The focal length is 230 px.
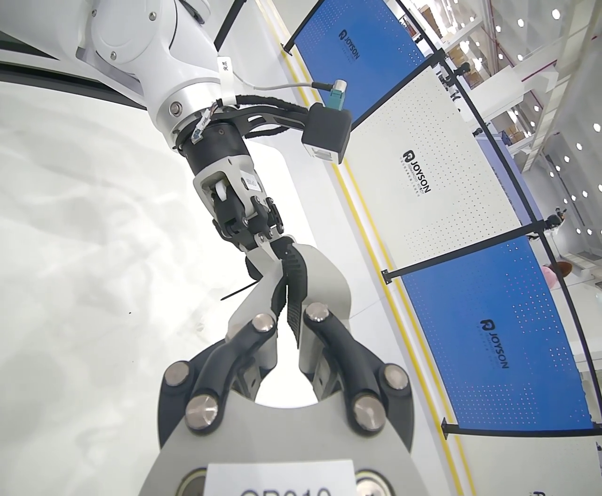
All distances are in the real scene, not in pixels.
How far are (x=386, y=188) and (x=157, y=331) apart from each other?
177.7 centimetres

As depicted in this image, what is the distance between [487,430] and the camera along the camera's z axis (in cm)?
166.5

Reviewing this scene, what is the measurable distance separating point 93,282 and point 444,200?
6.094ft

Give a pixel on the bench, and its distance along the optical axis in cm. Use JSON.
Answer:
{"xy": [70, 212], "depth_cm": 28.0}

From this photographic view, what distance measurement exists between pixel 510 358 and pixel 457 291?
590mm

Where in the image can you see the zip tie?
(240, 291)

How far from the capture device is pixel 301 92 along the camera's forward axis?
193.4 cm

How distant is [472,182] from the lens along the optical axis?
145.1 cm

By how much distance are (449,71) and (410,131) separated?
0.457m

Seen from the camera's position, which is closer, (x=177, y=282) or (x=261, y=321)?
(x=261, y=321)

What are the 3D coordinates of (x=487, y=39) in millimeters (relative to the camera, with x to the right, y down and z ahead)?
(3729, -4037, 3789)

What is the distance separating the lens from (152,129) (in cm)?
38.8

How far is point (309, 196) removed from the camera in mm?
1703

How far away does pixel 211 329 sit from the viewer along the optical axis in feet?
1.165

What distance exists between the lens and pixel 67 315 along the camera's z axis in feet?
0.823

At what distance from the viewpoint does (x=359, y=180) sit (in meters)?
1.844

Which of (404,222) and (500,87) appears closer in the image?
(404,222)

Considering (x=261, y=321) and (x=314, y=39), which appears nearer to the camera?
(x=261, y=321)

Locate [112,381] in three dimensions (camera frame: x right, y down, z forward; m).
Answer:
(-0.208, 0.152, 0.259)
